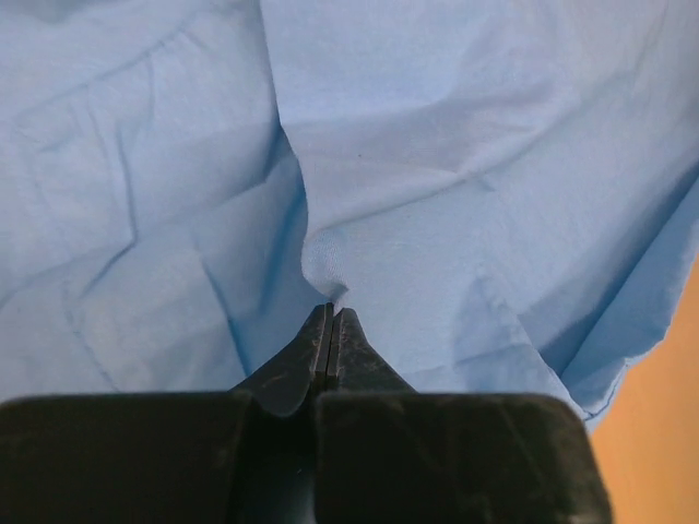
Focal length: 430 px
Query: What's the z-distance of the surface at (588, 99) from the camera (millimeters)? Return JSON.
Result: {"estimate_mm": 282}
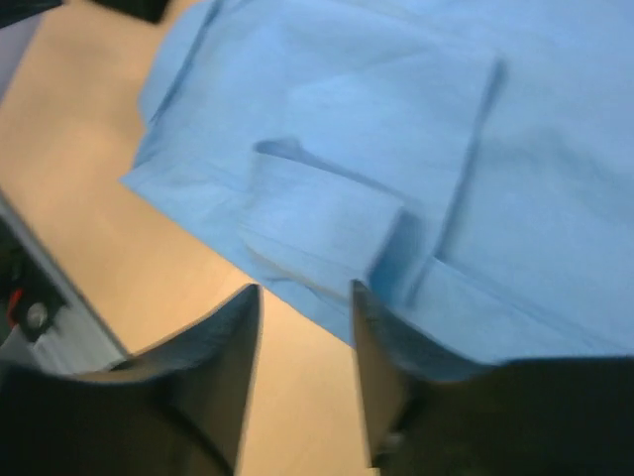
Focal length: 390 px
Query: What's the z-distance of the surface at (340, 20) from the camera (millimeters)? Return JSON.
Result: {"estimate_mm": 319}
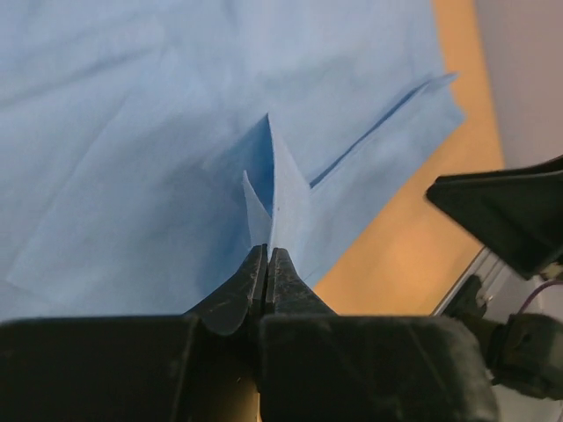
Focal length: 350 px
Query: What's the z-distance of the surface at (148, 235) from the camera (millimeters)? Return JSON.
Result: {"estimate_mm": 230}
